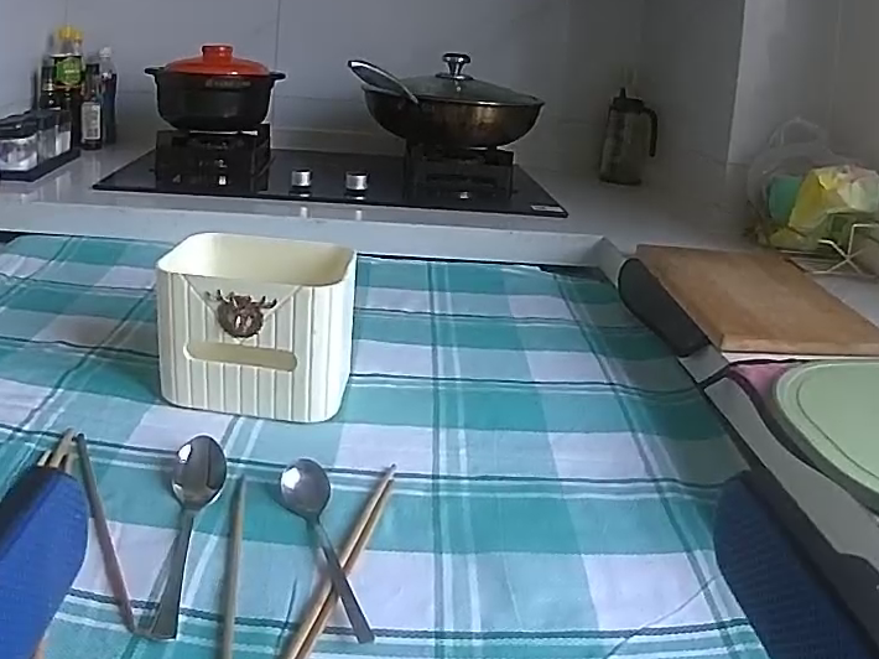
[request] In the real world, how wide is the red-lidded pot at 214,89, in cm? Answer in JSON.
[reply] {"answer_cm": 20.4}
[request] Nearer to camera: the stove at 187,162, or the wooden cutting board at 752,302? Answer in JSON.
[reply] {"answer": "wooden cutting board"}
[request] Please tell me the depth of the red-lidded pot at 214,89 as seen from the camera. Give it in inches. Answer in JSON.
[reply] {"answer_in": 49.2}
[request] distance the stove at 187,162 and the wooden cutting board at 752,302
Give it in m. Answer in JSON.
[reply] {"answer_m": 0.933}
